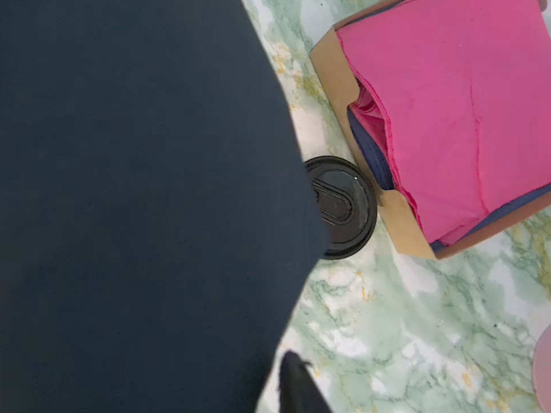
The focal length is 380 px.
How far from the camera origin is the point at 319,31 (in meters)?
0.394

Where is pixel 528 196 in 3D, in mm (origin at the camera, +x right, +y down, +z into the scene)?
(230, -13, 409)

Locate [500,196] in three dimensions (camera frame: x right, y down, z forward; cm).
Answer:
(20.1, -1.2, 39.8)

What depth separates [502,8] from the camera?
0.392 metres

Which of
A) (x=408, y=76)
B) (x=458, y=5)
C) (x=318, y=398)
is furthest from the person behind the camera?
(x=458, y=5)

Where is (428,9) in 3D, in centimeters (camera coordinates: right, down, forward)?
(13.9, -17.3, 37.1)

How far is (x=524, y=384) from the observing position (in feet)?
1.453

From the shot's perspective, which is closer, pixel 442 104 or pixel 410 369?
pixel 442 104

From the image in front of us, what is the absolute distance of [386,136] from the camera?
0.367 metres

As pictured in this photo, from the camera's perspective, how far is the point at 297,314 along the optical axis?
0.378m

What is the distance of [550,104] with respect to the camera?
410 millimetres

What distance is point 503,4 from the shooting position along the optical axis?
0.392 metres

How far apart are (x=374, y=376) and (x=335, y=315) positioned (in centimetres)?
6.3

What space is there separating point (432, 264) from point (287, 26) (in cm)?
26.5

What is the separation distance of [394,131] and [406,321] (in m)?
0.175

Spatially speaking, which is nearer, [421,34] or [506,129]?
[421,34]

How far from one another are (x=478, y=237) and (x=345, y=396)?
0.584 feet

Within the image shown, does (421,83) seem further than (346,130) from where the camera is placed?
No

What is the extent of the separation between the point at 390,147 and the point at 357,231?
75 mm

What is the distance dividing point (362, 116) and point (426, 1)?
0.118m

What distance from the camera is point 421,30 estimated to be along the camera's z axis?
0.367 meters

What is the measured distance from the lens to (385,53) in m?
0.353

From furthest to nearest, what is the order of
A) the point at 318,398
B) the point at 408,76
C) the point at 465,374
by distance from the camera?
the point at 465,374
the point at 408,76
the point at 318,398
